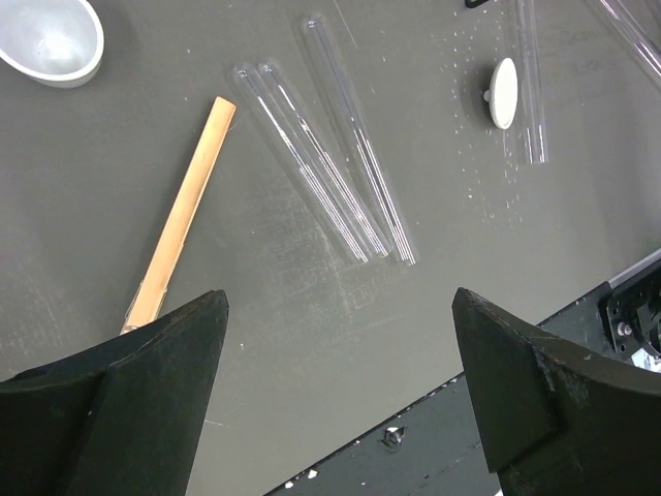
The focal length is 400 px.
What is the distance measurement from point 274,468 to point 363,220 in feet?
0.589

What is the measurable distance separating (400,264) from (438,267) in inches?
1.39

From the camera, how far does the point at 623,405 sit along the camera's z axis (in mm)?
59

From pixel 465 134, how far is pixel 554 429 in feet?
0.917

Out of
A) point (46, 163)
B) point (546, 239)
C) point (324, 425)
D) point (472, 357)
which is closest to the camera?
point (472, 357)

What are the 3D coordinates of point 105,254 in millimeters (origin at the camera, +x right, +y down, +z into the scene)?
(-128, 3, 223)

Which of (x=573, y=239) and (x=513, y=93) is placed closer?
(x=513, y=93)

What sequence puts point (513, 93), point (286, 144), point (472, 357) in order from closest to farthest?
point (472, 357)
point (286, 144)
point (513, 93)

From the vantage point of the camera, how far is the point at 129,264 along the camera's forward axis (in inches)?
8.99

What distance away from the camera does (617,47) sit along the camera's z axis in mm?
389

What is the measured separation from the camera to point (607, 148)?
0.392 m

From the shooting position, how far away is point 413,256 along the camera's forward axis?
307 millimetres

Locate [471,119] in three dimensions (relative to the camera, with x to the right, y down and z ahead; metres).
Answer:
(0.109, -0.104, 0.322)

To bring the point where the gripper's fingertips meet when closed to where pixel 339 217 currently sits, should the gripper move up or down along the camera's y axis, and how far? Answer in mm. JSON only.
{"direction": "up", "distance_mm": 41}

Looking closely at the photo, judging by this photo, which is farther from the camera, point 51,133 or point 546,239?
point 546,239

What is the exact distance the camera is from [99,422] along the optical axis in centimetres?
7.2

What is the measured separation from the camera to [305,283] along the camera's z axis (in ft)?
0.893

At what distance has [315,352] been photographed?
278 millimetres

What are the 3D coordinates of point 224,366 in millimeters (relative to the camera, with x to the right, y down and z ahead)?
(-70, 74, 254)

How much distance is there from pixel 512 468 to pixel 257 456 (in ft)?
0.689

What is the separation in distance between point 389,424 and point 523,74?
0.308 m

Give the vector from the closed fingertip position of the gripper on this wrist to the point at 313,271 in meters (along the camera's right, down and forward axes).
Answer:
(-0.016, -0.004, 0.125)

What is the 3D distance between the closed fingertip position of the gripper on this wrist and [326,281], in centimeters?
13.0

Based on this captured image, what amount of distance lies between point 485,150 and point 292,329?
0.693ft

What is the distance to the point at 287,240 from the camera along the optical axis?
26.6 centimetres

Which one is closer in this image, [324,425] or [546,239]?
[324,425]

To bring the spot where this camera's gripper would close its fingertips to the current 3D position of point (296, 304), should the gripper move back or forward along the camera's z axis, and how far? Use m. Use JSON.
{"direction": "forward", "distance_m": 0.122}
